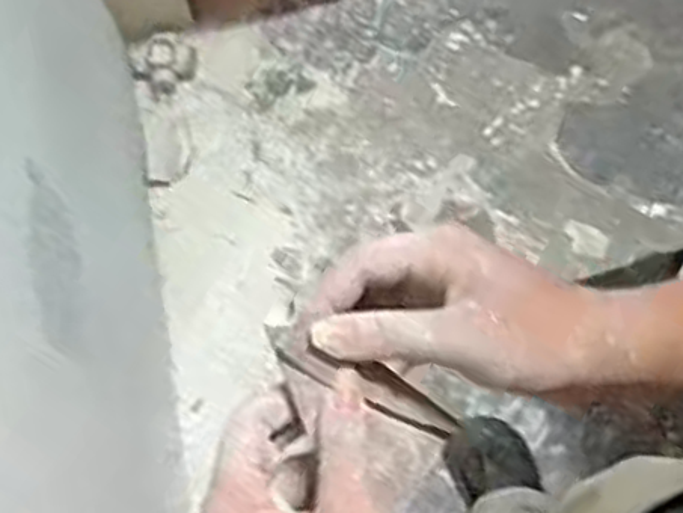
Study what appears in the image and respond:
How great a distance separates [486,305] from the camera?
0.411m

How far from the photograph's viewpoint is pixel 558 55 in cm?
159.0

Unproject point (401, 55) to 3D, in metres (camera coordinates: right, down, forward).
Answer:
(0.100, -0.333, 1.599)

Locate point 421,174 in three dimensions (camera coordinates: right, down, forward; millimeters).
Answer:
(128, -132, 1552)

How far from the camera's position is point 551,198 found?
1.538 metres

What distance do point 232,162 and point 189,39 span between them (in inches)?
8.26

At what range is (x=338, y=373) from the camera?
0.420 m

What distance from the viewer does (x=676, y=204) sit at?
1555 mm

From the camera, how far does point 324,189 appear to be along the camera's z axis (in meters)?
1.556

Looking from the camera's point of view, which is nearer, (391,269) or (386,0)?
(391,269)

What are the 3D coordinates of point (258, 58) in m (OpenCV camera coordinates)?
(-0.135, -0.324, 1.580)

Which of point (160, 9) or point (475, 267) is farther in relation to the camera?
point (160, 9)

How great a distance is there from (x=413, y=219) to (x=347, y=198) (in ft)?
0.367

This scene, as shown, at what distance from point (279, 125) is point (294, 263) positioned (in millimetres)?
226

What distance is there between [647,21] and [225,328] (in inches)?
33.43

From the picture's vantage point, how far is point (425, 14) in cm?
160.2

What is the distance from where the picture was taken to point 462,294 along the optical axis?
1.363 ft

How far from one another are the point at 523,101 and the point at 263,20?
447 millimetres

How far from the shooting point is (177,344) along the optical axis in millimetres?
1468

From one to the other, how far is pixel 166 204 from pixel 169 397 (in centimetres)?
30.9

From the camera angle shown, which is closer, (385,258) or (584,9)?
(385,258)
